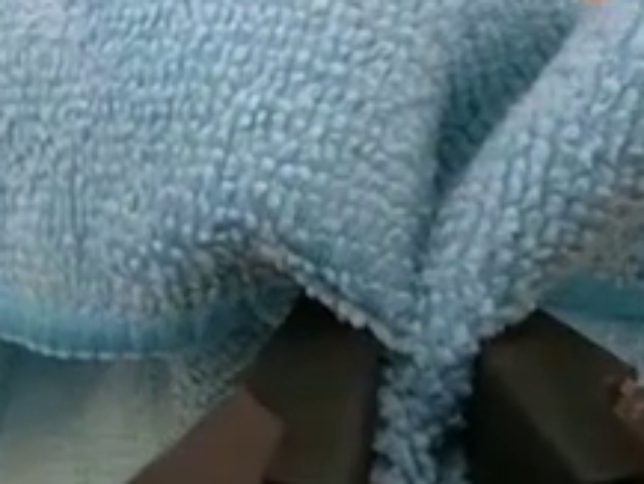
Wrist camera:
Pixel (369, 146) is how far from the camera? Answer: That's 9.1 cm.
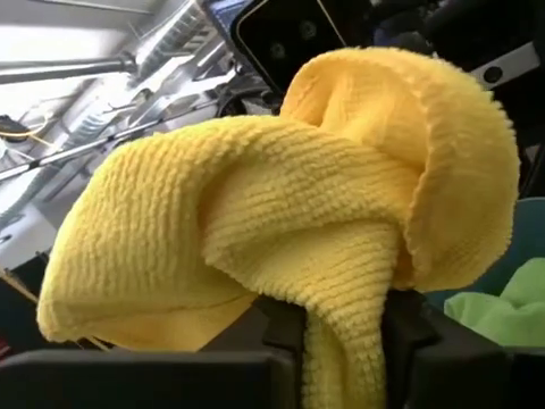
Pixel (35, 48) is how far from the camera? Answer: That's 369.7 cm.
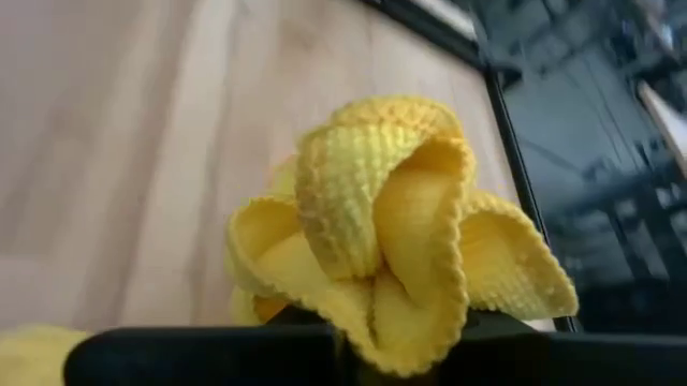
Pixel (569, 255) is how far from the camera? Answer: That's 234.7 cm.
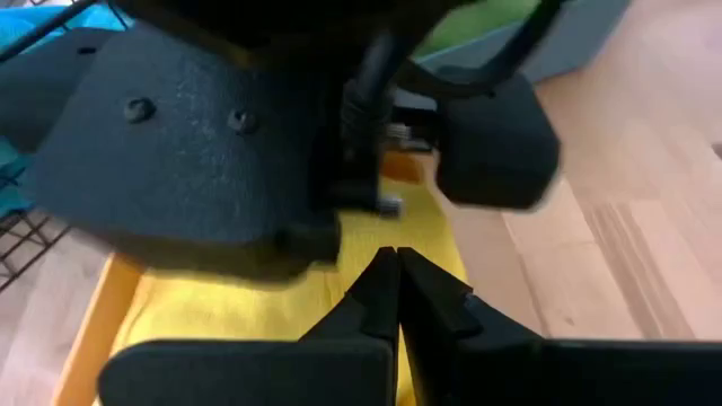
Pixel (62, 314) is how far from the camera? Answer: That's 24.3 cm.
